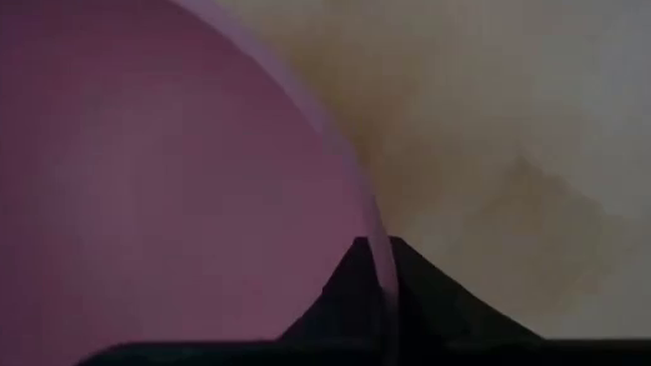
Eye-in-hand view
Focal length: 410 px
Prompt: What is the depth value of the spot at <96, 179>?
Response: 13.4 centimetres

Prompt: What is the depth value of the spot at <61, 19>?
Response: 10.7 centimetres

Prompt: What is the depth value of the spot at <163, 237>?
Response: 13.8 centimetres

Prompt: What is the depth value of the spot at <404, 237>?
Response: 15.2 centimetres

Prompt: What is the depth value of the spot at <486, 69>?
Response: 12.9 centimetres

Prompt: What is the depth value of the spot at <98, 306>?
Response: 14.1 centimetres

